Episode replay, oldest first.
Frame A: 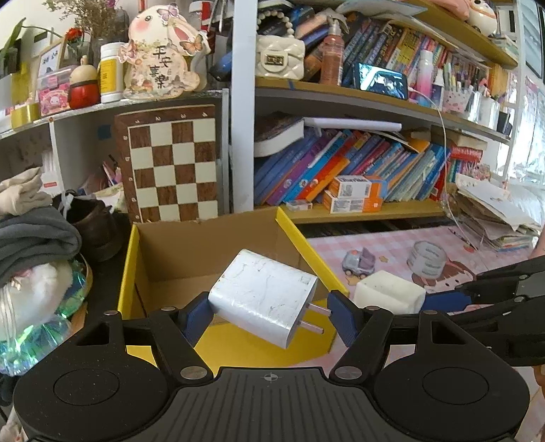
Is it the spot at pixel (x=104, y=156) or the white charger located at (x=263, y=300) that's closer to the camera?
The white charger located at (x=263, y=300)
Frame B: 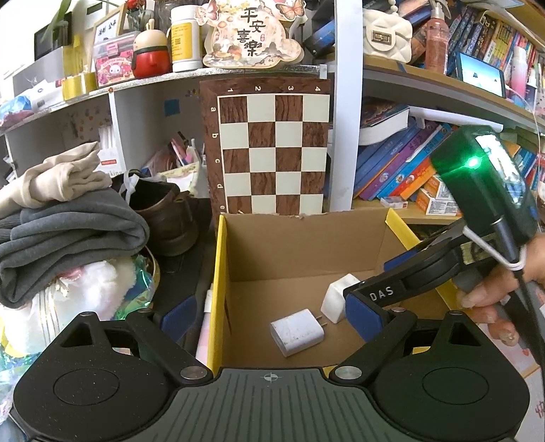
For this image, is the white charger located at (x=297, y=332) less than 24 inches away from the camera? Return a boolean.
True
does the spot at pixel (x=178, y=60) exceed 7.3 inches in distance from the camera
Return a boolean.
True
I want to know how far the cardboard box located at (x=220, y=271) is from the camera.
10.1 inches
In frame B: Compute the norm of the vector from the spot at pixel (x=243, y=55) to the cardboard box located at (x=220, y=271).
11.7 inches
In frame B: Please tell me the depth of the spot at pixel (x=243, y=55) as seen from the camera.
12.8 inches
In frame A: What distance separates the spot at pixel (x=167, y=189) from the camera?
14.7 inches
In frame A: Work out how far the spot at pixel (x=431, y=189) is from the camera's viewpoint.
29.0 inches
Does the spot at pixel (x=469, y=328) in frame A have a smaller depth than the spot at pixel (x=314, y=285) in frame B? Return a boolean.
True
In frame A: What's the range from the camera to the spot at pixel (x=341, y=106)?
27.5 inches
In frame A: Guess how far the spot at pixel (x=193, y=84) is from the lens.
15.0 inches
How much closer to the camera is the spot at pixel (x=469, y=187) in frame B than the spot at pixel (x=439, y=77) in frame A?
15.6 inches
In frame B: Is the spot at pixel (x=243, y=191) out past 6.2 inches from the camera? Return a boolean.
True
